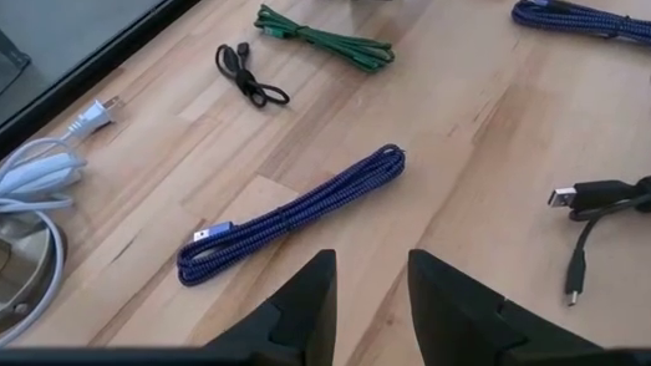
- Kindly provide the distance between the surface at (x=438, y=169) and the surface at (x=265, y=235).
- My estimate is 131 mm.
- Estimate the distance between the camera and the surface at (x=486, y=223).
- I'd say 256 mm.
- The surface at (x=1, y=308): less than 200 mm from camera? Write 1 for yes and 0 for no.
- 0
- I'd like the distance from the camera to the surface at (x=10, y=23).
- 2685 mm or so.
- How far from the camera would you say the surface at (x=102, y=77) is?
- Somewhere near 450 mm.
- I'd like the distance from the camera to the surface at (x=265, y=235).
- The depth is 268 mm.
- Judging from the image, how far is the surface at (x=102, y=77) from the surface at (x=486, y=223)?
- Looks like 421 mm.
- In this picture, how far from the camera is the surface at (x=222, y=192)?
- Looks like 314 mm.
